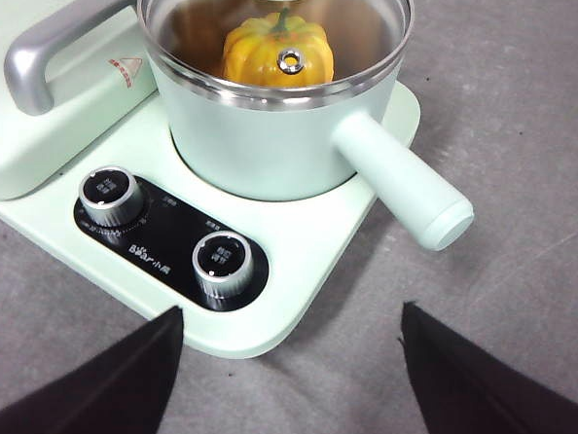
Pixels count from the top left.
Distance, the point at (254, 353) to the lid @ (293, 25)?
Straight line: 22.2 centimeters.
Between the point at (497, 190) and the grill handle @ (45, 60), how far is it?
Just about 34.7 centimeters.
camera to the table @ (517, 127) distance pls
41.4 centimeters or so.
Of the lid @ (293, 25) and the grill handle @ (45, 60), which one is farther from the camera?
That would be the lid.
